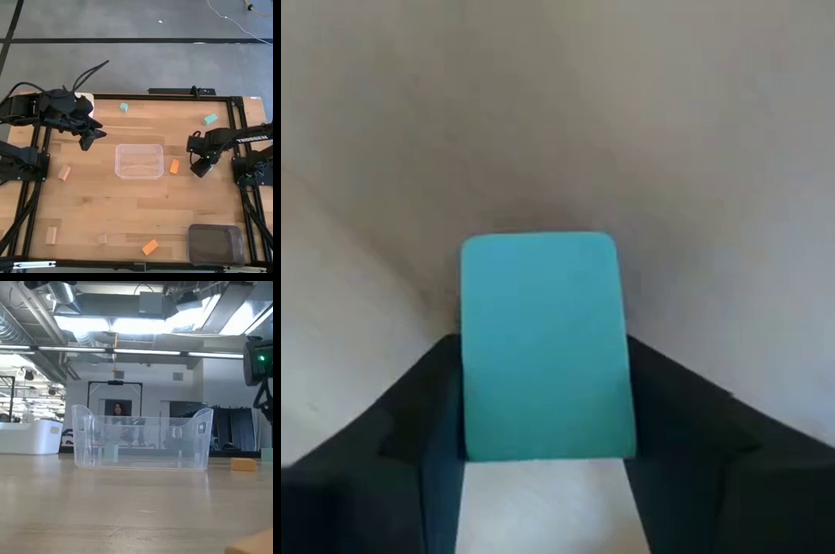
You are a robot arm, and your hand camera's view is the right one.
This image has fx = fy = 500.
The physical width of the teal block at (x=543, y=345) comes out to 1.1 in.
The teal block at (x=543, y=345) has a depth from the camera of 3.4 in.
